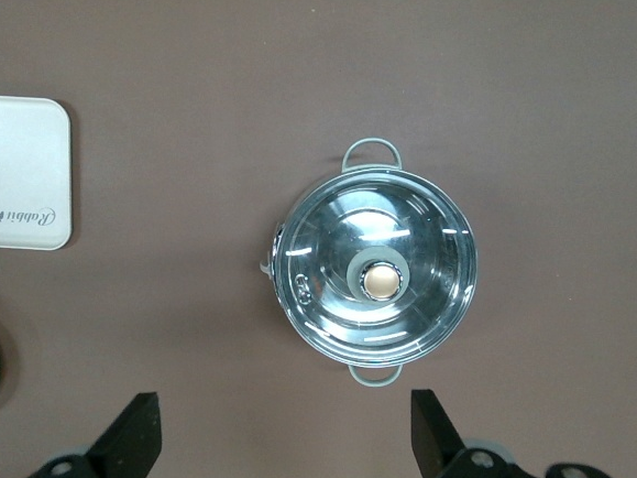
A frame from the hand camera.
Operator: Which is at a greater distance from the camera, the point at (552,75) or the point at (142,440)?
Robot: the point at (552,75)
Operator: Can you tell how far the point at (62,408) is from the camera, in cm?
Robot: Its depth is about 67.0 cm.
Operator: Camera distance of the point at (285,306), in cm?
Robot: I'd say 51.5 cm.
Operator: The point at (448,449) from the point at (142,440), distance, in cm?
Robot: I'd say 9.2 cm.
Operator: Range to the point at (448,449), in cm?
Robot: That's 11.4 cm.
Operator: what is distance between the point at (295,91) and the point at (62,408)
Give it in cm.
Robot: It comes to 61.4 cm.
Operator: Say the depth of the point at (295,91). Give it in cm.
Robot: 60.5 cm or so.
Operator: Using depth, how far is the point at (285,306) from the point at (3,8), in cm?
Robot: 57.6 cm
